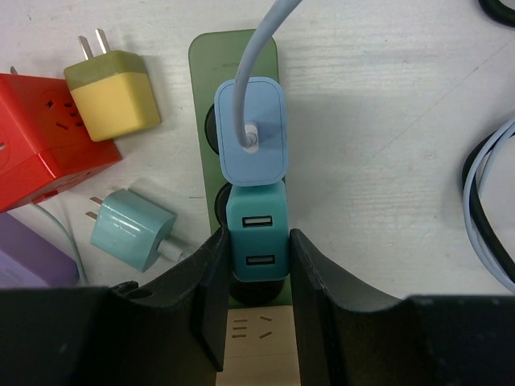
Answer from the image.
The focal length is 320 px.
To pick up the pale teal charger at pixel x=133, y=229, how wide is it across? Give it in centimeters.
4.3

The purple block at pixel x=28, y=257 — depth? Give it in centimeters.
23.0

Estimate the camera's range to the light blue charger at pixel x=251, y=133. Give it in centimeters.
11.5

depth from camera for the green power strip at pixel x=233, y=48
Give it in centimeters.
15.3

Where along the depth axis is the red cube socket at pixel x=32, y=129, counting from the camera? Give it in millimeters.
162

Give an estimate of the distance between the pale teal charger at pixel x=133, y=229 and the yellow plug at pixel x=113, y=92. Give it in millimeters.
84

